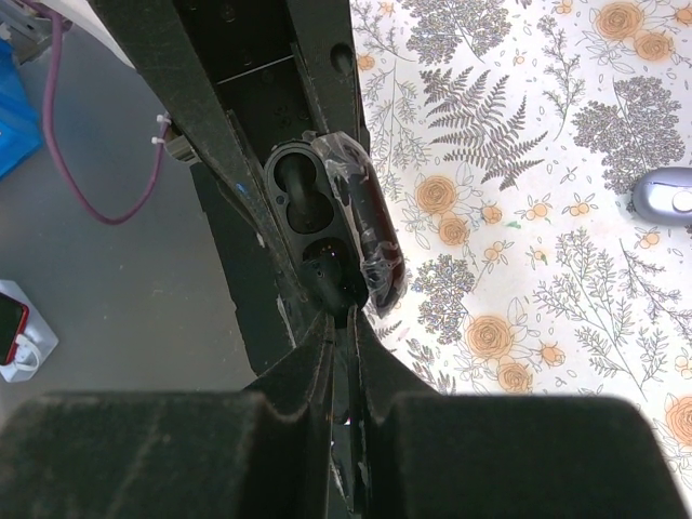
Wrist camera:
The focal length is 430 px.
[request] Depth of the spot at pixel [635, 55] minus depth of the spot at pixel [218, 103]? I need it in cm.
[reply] 25.0 cm farther.
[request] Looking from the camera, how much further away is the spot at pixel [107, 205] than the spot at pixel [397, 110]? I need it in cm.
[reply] Depth difference is 9.1 cm.
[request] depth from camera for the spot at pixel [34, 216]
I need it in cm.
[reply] About 57.5 cm.
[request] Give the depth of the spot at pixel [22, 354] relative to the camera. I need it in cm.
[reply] Close to 50.7 cm.
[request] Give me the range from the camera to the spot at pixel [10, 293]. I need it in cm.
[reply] I'd say 54.1 cm.
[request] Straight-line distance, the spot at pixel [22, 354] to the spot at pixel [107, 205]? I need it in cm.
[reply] Approximately 20.5 cm.
